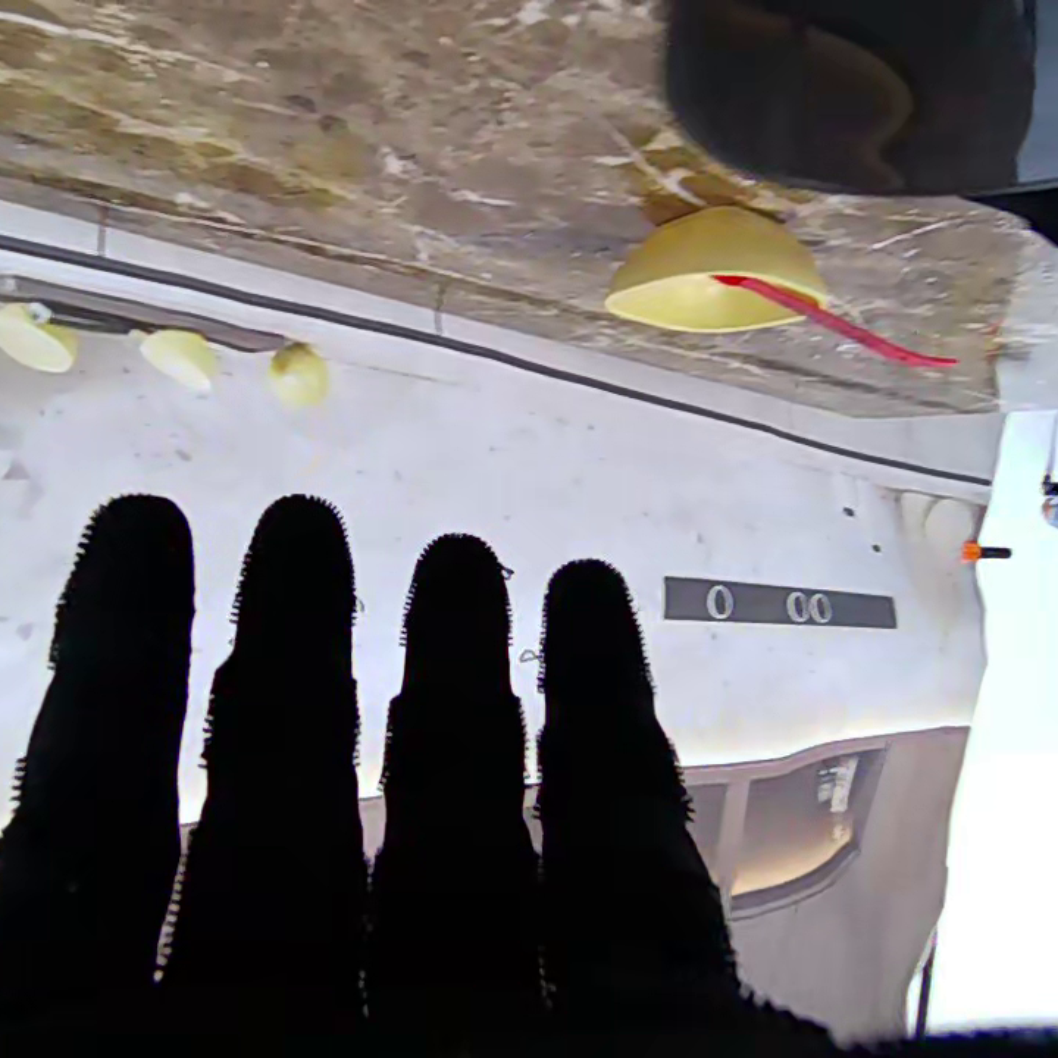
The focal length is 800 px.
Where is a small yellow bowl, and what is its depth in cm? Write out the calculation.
Location: (725, 240)
Edge pixels: (611, 285), (811, 257)
Span in pixels = √((811 - 611)² + (285 - 257)²) = 202 px
Actual span ≈ 9.0 cm
Depth = focal length × actual span / span in pixels = 800 × 9.0 / 202 = 35.6 cm
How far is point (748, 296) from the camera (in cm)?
39.7
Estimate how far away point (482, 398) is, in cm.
61.0
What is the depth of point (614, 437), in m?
0.671
